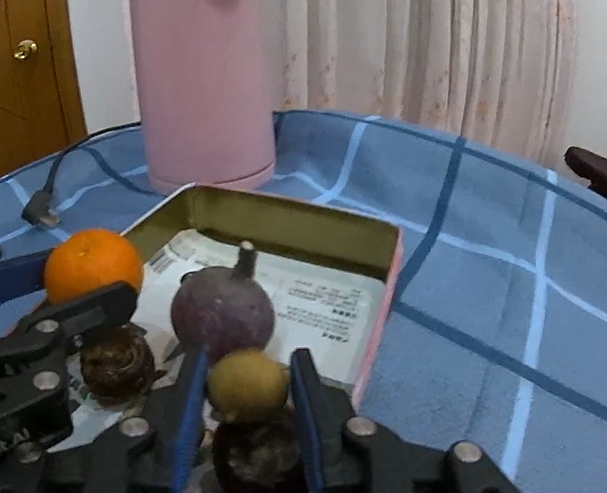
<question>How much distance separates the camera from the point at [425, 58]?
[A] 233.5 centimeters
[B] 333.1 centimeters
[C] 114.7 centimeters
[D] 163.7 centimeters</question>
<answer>[C] 114.7 centimeters</answer>
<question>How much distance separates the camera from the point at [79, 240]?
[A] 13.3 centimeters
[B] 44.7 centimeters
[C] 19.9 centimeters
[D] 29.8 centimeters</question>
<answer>[A] 13.3 centimeters</answer>
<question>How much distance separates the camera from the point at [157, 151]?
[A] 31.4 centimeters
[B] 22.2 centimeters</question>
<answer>[A] 31.4 centimeters</answer>
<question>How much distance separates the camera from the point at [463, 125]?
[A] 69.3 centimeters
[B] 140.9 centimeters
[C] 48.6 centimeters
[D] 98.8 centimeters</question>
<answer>[B] 140.9 centimeters</answer>
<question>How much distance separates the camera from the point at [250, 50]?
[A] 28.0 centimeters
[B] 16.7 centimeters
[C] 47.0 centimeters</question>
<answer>[A] 28.0 centimeters</answer>
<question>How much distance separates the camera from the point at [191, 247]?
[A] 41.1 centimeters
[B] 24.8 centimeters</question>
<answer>[B] 24.8 centimeters</answer>
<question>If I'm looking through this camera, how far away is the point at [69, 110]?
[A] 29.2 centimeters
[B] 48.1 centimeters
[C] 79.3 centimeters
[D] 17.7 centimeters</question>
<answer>[C] 79.3 centimeters</answer>
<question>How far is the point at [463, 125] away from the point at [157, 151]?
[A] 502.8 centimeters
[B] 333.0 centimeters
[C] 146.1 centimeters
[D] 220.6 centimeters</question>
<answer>[C] 146.1 centimeters</answer>
